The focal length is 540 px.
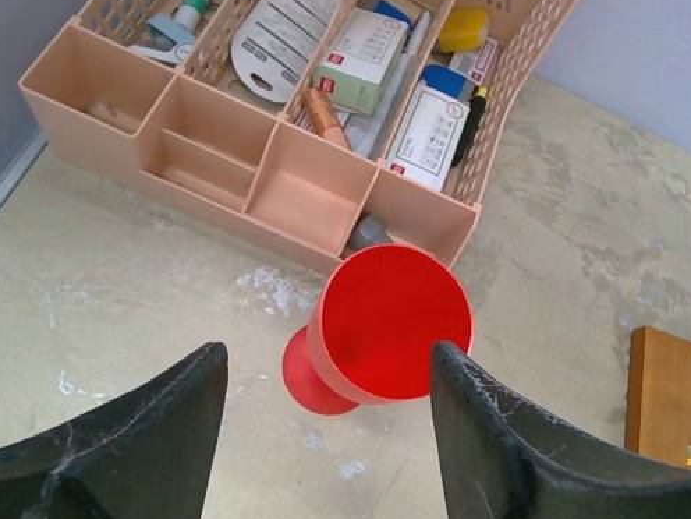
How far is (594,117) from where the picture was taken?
591mm

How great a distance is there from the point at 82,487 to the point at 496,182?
507 mm

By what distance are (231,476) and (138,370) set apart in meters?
0.102

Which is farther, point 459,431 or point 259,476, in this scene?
point 259,476

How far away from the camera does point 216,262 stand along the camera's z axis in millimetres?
438

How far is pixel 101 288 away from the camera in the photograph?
0.412 m

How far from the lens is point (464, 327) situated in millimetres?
283

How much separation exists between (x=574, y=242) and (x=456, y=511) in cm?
46.7

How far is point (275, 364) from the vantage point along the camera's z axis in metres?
0.420

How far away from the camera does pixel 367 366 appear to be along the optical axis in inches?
14.00

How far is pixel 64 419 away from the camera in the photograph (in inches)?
14.79

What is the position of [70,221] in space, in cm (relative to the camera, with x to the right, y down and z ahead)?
(-21.4, -3.0, 42.4)

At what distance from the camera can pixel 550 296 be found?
497mm

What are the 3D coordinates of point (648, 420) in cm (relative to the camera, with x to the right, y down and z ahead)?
(25.8, 13.7, 45.2)

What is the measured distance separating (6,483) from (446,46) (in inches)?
22.19

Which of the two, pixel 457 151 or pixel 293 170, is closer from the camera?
pixel 293 170

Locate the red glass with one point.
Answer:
[386, 321]

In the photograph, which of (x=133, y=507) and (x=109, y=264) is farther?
(x=109, y=264)
